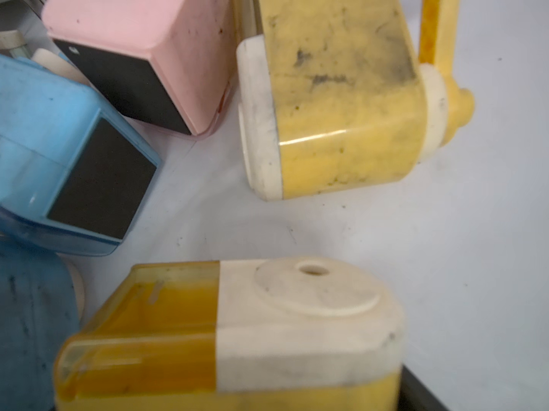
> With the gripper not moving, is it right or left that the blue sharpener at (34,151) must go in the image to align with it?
right
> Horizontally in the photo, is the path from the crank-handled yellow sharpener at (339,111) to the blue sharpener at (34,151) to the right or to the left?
left
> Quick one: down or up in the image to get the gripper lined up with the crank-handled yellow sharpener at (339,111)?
up
